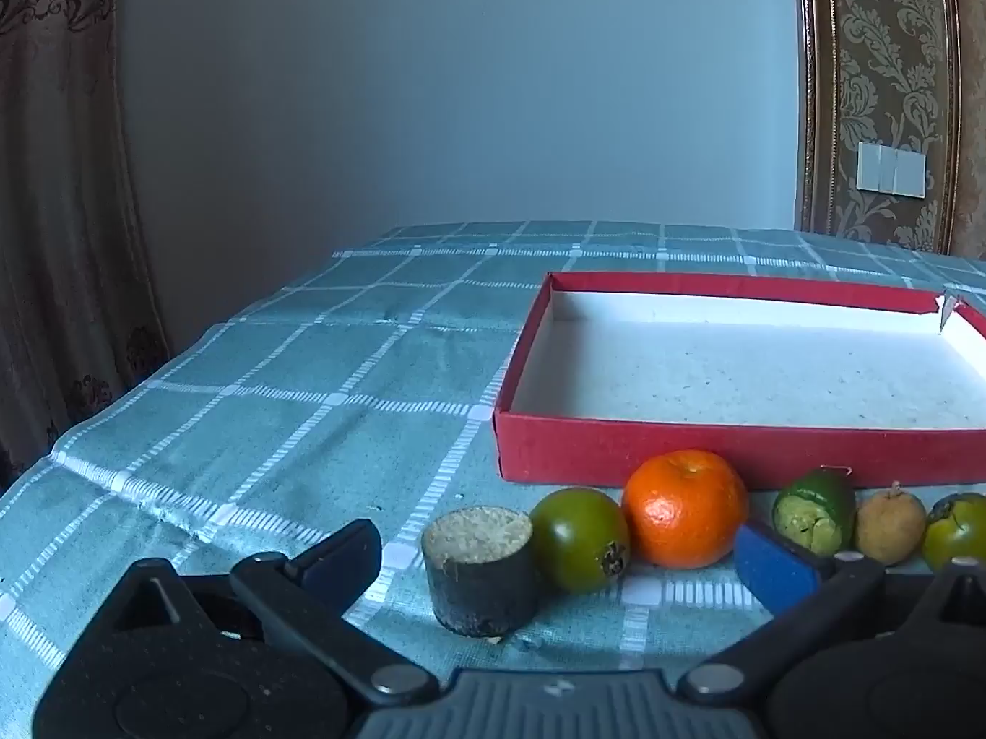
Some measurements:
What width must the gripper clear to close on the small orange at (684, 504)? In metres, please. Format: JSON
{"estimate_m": 0.042}
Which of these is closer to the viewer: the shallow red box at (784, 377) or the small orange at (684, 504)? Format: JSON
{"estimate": "small orange"}
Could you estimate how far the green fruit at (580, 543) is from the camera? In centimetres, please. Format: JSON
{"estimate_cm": 16.0}
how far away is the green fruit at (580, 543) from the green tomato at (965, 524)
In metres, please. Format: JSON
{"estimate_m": 0.138}
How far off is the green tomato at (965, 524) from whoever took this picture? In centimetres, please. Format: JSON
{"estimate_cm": 14.6}
